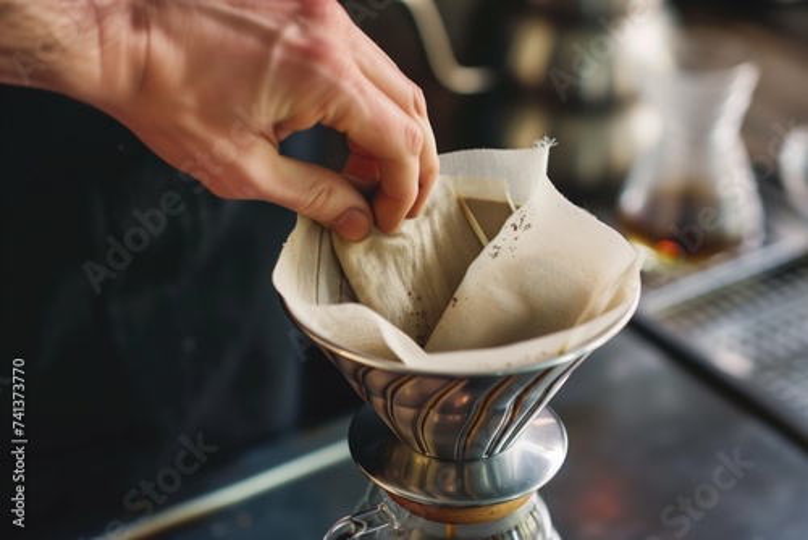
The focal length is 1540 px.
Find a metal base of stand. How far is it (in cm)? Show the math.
Location: (458, 474)
Opposite edges: (356, 463), (559, 466)
Apparent size = √((559 - 356)² + (466 - 463)²) = 203 px
True size ≈ 7.0 cm
Depth = focal length · true size / apparent size = 1540 · 7.0 / 203 = 53.1 cm
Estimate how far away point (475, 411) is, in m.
0.505
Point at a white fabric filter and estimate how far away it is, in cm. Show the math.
Location: (467, 278)
Opposite edges: (283, 295), (639, 259)
Apparent size = √((639 - 283)² + (295 - 259)²) = 358 px
True size ≈ 13.0 cm
Depth = focal length · true size / apparent size = 1540 · 13.0 / 358 = 55.9 cm
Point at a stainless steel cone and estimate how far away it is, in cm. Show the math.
Location: (459, 398)
Opposite edges: (366, 401), (627, 320)
Apparent size = √((627 - 366)² + (401 - 320)²) = 273 px
True size ≈ 9.0 cm
Depth = focal length · true size / apparent size = 1540 · 9.0 / 273 = 50.8 cm
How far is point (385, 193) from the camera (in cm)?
56.8
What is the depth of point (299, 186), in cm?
55.9
